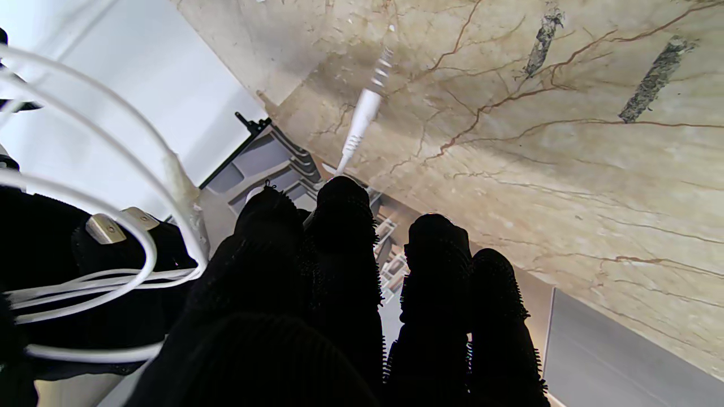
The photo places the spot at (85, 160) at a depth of 127 centimeters.
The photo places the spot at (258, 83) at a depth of 65 centimeters.
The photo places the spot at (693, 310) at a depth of 24 centimeters.
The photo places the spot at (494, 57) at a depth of 19 centimeters.
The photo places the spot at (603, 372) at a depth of 36 centimeters.
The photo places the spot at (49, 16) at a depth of 101 centimeters.
